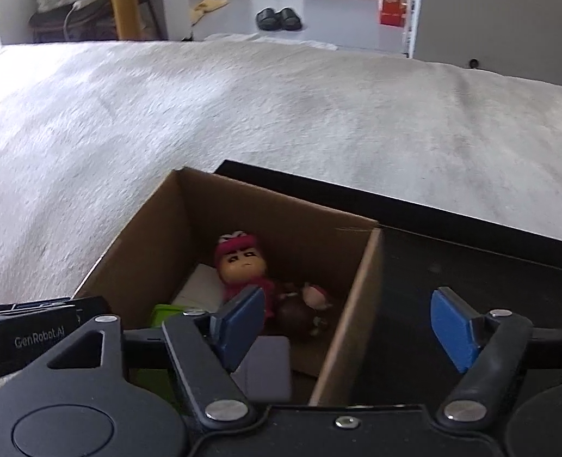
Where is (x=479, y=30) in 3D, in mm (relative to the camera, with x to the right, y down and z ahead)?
(757, -776, 1302)

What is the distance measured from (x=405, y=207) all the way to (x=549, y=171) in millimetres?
238

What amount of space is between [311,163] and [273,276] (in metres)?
0.18

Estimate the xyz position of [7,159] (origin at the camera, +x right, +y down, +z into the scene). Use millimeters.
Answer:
(-422, -90, 504)

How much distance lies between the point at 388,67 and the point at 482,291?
1.467ft

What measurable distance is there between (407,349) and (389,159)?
24.5 cm

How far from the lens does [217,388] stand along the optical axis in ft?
0.22

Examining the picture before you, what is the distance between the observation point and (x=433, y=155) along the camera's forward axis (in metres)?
0.45

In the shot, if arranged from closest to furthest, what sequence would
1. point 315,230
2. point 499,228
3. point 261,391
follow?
point 261,391 < point 315,230 < point 499,228

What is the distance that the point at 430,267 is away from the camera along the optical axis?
1.077ft

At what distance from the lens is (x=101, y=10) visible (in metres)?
1.26

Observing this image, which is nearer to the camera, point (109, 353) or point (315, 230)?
point (109, 353)

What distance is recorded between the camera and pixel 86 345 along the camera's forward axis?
8.4 centimetres

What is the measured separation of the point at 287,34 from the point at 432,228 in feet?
6.04

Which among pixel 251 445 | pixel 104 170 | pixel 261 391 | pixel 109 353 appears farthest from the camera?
pixel 104 170

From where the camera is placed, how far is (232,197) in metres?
0.28

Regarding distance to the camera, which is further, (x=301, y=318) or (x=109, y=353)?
(x=301, y=318)

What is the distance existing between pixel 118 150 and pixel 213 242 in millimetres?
254

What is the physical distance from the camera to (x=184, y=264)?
32.2 cm

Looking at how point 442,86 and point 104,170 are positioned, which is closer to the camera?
point 104,170

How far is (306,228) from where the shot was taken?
0.882ft

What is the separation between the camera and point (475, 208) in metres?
0.38

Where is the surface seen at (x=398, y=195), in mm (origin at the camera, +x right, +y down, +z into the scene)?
(122, -33, 406)
